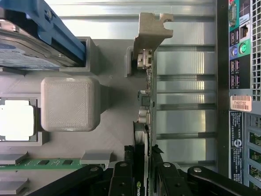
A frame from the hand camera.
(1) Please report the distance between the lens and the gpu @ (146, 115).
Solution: 14.8 cm or so.
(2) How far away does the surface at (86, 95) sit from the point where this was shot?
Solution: 8.9 cm or so.
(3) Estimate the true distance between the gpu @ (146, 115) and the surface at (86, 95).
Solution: Estimated: 7.1 cm.
